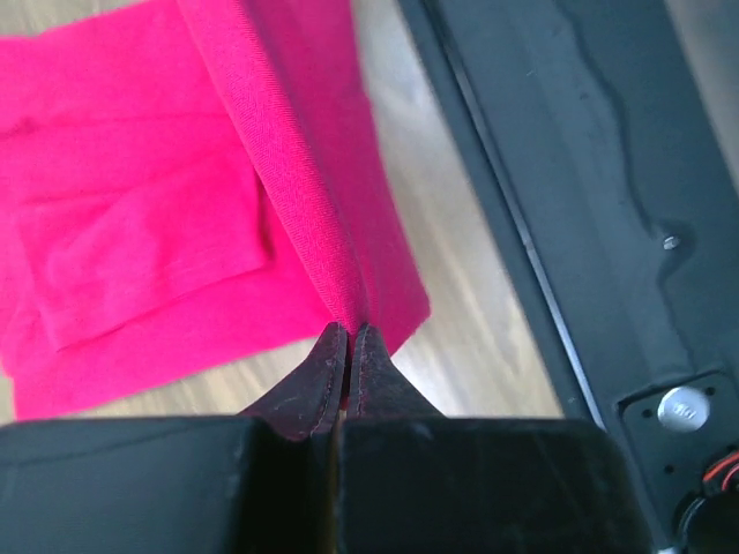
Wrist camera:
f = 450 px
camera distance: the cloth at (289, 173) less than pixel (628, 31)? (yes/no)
yes
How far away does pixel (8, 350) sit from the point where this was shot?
about 31.8 centimeters
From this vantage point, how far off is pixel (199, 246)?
about 30.0 centimeters
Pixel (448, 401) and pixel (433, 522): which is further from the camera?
pixel (448, 401)
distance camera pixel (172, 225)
about 29.8 centimeters
